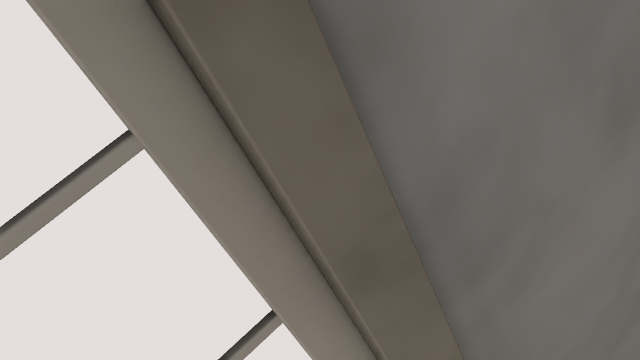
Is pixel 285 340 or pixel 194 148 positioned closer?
pixel 194 148

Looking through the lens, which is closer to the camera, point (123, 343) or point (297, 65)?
point (297, 65)

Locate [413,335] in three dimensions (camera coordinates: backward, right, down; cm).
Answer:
(-44.3, 7.0, 11.7)

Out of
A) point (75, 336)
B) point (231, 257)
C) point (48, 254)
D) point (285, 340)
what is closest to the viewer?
point (48, 254)

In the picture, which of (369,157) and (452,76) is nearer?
(369,157)

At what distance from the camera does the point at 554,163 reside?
0.553 meters

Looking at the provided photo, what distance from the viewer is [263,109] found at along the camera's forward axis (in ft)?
0.925

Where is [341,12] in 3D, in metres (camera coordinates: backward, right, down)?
(-0.341, 0.012, -0.097)

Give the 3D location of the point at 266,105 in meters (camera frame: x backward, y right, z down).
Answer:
(-0.282, -0.026, -0.036)

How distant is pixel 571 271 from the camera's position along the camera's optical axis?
2.208 ft

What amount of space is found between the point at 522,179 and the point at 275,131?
316 millimetres

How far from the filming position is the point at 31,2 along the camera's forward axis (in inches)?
8.85

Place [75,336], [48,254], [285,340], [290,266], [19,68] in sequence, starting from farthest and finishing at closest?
[285,340] > [290,266] > [75,336] > [48,254] > [19,68]

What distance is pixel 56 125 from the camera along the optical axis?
0.256m

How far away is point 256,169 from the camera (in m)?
0.321

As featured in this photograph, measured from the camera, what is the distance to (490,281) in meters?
0.571

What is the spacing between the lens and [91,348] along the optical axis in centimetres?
31.2

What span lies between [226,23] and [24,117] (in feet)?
0.307

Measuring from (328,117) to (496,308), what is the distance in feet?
1.243

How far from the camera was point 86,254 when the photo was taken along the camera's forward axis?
0.289 meters

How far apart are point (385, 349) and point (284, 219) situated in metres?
0.146

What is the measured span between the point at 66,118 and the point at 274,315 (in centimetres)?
18.5

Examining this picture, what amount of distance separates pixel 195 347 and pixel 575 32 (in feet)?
1.273
